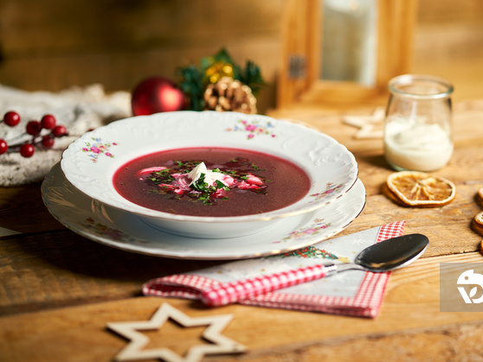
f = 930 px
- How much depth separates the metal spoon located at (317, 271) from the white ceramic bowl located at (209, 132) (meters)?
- About 0.170 m.
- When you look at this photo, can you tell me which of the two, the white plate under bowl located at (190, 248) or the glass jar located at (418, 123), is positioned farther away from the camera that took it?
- The glass jar.
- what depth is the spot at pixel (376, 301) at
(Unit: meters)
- About 0.633 m.
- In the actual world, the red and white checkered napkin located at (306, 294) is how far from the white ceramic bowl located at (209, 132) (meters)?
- About 0.233 m.
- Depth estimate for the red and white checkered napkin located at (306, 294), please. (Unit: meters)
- About 0.639 m.
